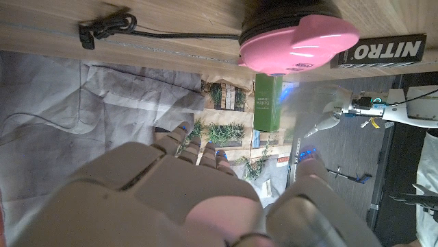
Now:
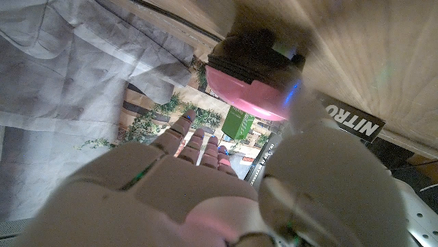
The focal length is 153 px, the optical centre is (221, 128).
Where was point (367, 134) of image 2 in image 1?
[412, 54]
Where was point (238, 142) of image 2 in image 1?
[267, 144]
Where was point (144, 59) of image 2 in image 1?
[162, 101]
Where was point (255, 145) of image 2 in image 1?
[285, 142]
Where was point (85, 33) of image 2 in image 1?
[112, 98]
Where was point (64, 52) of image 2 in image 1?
[100, 121]
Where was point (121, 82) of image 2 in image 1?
[149, 129]
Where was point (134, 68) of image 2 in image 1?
[156, 112]
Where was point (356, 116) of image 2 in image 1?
[392, 44]
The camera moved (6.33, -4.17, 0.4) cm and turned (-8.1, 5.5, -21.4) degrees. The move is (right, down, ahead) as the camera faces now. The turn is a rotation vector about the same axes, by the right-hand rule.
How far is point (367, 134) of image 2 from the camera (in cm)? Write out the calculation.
Match in image 1: (412, 54)
Lens distortion: small, but non-square pixels can throw off triangulation
Estimated depth ≈ 29.1 cm
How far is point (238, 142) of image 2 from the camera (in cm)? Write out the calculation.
Match in image 1: (267, 144)
Lens distortion: small
Without the rotation = (267, 144) rotated by (8.1, -5.5, 21.4) degrees = (247, 135)
Shift in x = 247 - 238 = 9 px, too small to triangulate
Estimated depth ≈ 107.0 cm
